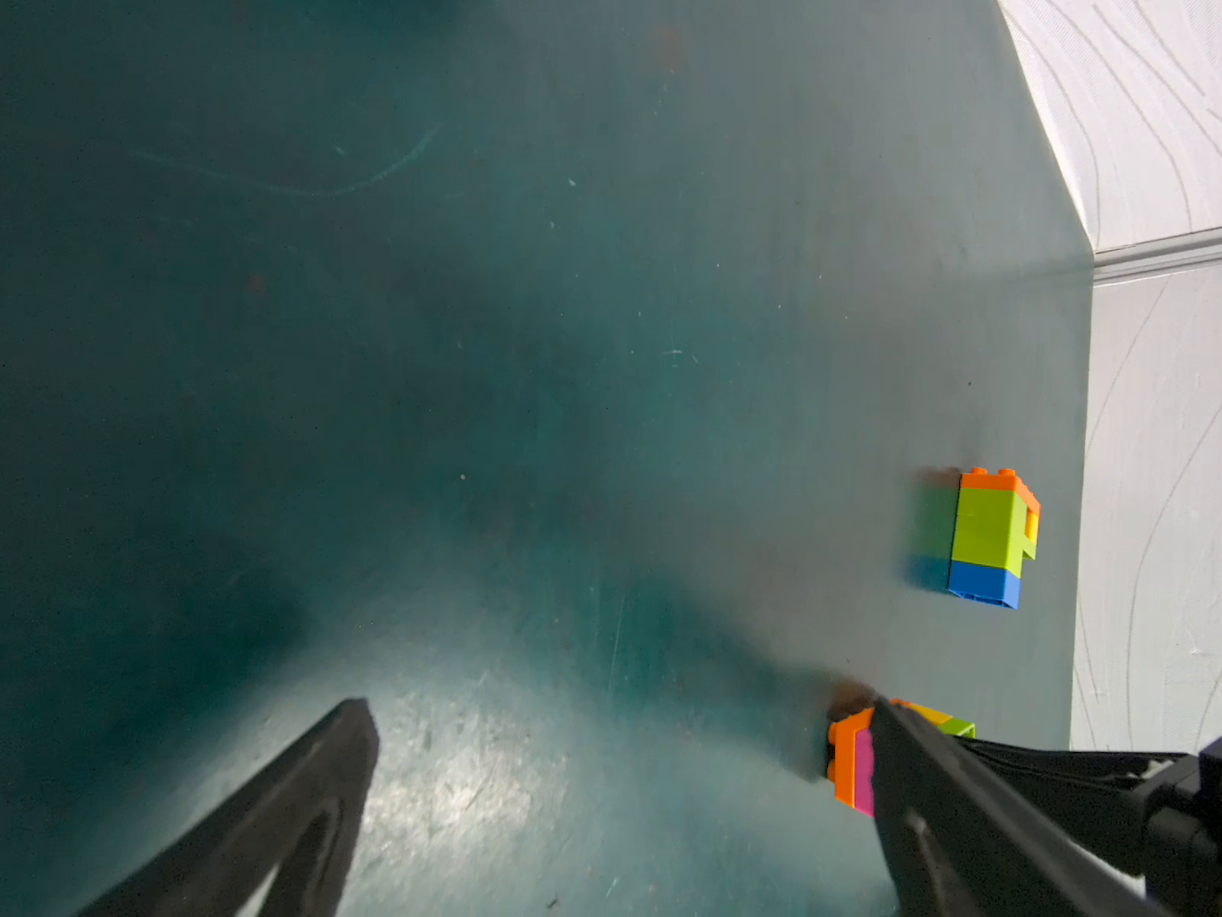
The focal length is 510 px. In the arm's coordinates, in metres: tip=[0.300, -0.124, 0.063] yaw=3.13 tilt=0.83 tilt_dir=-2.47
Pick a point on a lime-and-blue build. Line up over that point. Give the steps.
Lime-and-blue build: at (998, 510)
Spot straight below the gripper: (501, 654)
Gap right in the image: about 0.328 m
Gap up in the image: about 0.015 m
Image right, in the arm's axes = (cos(yaw), sin(yaw)) = (cos(3.13), sin(3.13)) = (-1.000, 0.012)
Image up, in the arm's axes = (-sin(yaw), cos(yaw)) = (-0.012, -1.000)
Move = gap right * image right + gap up * image up = 0.328 * (-1.000, 0.012) + 0.015 * (-0.012, -1.000) = (-0.328, -0.011) m
New position = tip + move = (0.300, -0.124) + (-0.328, -0.011) = (-0.028, -0.135) m
Length of the move = sqrt((-0.328)^2 + (-0.011)^2) = 0.328 m
Lined up to begin with (within 0.02 m)? 0.328 >= 0.02, so no
